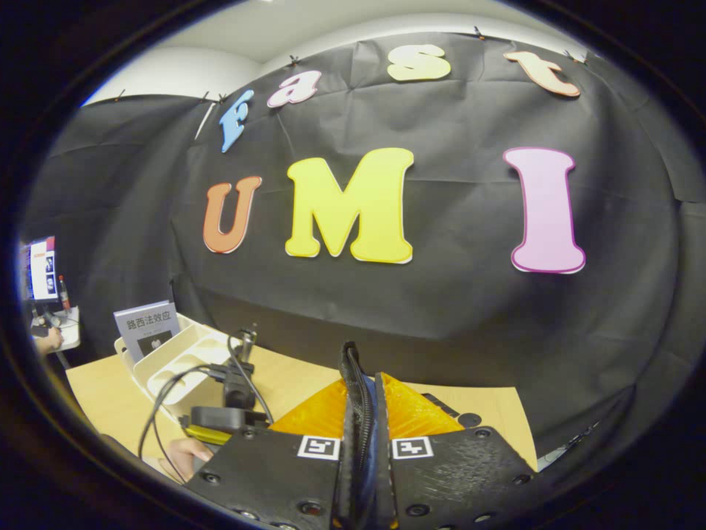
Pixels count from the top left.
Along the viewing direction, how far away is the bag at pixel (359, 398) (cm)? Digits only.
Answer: 10.6
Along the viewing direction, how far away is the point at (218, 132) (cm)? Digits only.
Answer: 85.0
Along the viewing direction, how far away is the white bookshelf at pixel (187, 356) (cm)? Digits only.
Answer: 35.5
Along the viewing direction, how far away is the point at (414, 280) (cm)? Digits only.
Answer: 50.2
